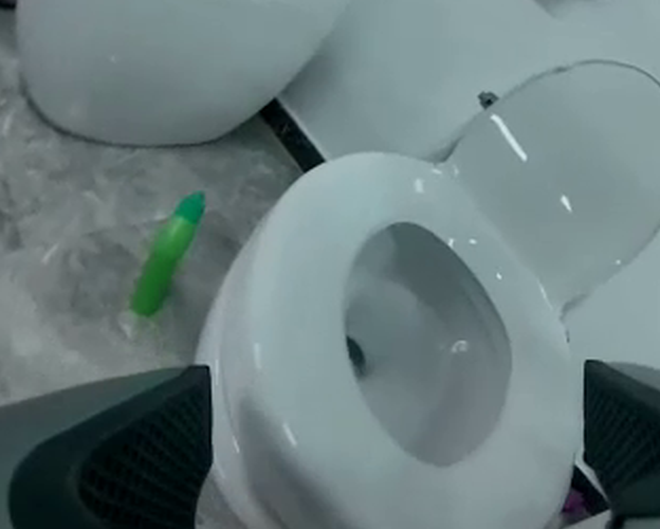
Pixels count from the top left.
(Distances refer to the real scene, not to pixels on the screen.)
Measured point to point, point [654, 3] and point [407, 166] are 33 inches apart.
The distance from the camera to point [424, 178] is 15 inches.
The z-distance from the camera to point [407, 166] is 14 inches.
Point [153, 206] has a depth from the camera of 24 inches.
